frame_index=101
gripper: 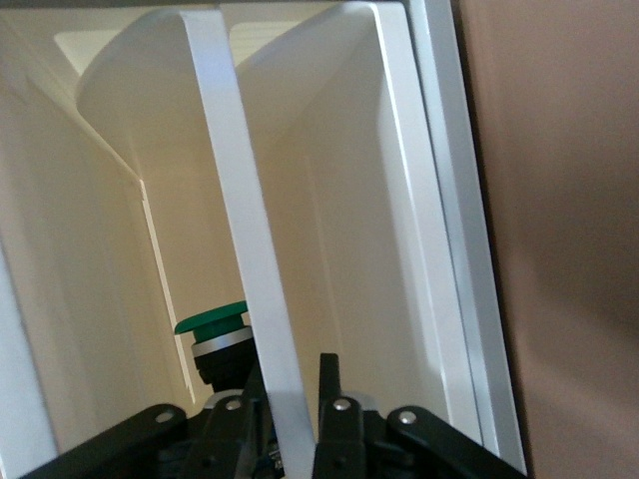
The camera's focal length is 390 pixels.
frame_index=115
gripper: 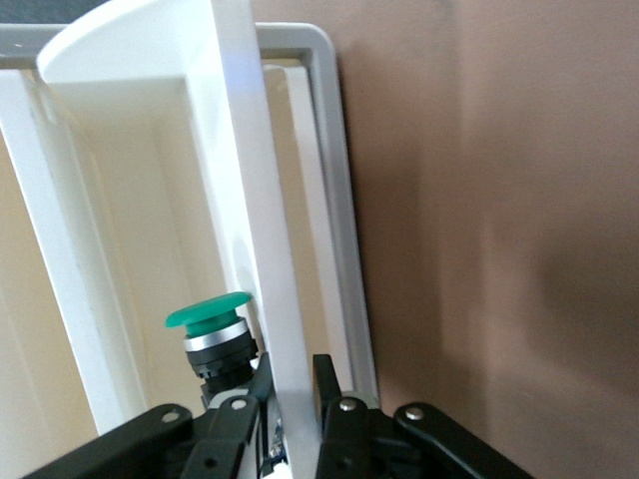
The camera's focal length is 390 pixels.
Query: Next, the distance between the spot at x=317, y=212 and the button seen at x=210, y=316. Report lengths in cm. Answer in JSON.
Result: {"answer_cm": 10.2}
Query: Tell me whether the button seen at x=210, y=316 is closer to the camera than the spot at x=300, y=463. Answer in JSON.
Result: {"answer": false}
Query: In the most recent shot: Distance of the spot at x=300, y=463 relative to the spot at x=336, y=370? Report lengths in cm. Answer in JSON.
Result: {"answer_cm": 12.0}
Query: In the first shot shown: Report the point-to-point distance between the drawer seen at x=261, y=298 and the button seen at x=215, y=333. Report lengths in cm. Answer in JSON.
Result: {"answer_cm": 6.8}
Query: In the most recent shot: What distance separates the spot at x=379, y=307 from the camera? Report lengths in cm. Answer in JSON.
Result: {"answer_cm": 23.8}
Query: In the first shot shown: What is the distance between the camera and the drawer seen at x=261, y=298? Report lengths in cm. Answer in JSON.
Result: {"answer_cm": 12.7}
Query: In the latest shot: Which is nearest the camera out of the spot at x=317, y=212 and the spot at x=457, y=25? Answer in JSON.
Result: {"answer": "spot at x=457, y=25"}
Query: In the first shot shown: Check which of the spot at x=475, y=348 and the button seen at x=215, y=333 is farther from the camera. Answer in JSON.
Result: {"answer": "button seen at x=215, y=333"}
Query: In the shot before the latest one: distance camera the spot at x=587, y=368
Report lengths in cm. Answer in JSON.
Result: {"answer_cm": 12.0}
